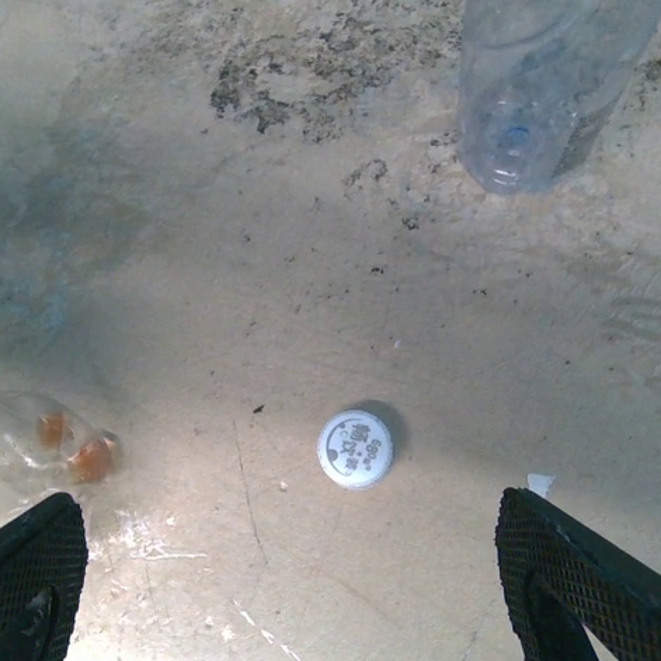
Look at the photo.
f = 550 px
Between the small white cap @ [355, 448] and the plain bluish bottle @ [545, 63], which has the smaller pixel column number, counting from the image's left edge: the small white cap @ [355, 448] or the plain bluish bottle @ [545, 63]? the small white cap
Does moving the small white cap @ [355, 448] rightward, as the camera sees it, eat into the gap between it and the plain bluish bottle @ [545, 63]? yes
